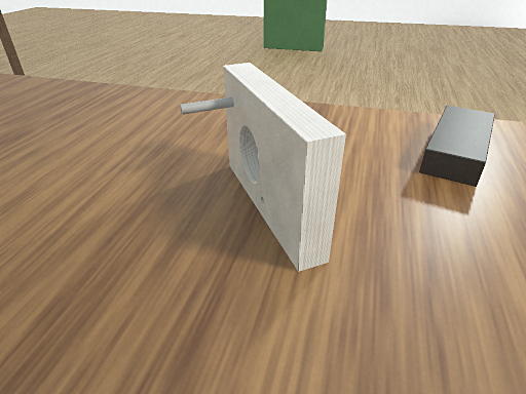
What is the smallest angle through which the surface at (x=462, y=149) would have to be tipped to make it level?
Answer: around 0°
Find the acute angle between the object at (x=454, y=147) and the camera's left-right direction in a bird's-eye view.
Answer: around 60°
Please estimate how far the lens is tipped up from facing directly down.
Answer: around 55°
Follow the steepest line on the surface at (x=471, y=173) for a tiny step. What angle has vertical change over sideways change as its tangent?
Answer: around 90°
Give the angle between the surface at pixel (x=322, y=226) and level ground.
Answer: around 90°
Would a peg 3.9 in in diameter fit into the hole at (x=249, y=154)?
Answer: no
